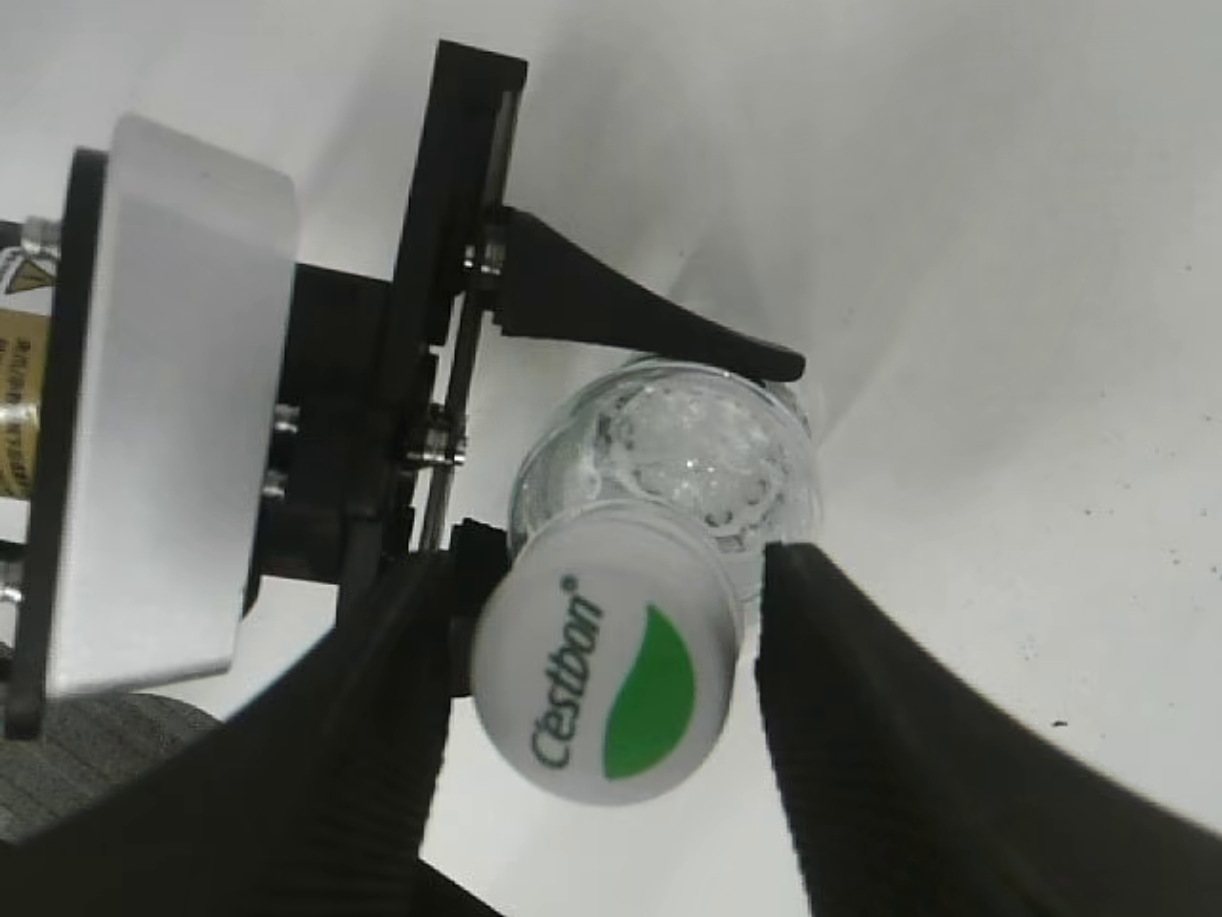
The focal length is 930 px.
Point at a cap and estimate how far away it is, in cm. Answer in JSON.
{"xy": [608, 635], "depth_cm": 10.9}
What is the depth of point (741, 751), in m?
0.302
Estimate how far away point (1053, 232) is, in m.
0.254
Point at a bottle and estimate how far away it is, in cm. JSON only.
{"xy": [659, 482], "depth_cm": 16.7}
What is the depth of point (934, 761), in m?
0.073
